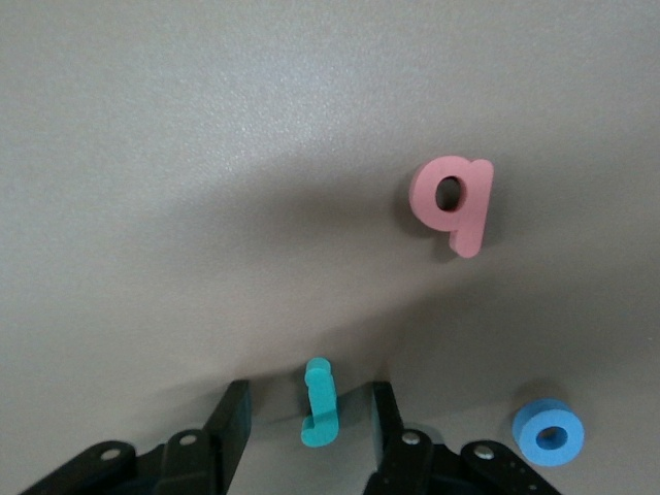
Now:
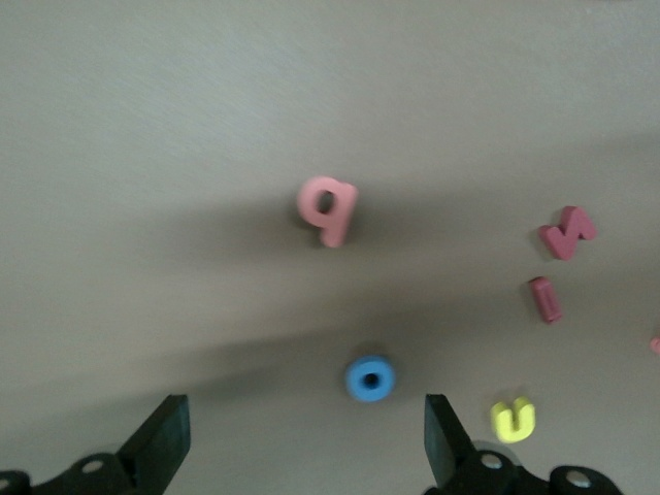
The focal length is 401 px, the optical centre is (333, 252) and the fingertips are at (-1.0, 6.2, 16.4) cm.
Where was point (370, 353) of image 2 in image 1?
[547, 396]
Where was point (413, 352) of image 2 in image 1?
[605, 397]
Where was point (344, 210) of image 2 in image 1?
[480, 201]
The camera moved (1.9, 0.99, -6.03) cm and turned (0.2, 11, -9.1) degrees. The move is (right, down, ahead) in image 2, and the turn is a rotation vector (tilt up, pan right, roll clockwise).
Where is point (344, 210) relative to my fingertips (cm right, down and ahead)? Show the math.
Match in image 1: (480, 201)
Lens distortion: small
Corrected for the turn = (480, 201) rotated by (-0.2, -11, 9.1) degrees = (403, 222)
Disparity in x = 403 − 344 = 59 px
Pixels from centre = 403 − 333 = 70 px
Depth = (focal length × move right − pixels from centre × move ahead) ÷ disparity = (401 × 1.9 − 70 × (-6.03)) ÷ 59 = (761.9 − (-422.1)) ÷ 59 = 1184 ÷ 59 = 20.1 cm
Right of the camera = (x − centre x) × depth ÷ focal length = (344 − 333) × 20.1 ÷ 401 = 0.6 cm
Down from the camera = (y − centre y) × depth ÷ focal length = (210 − 252) × 20.1 ÷ 401 = -2.1 cm
Offset = (right, down, depth) − fingertips = (0.6, -2.1, 20.1) − (-1.0, 6.2, 16.4) = (1.6, -8.3, 3.7) cm
If I closed now, would that point be between the fingertips? no
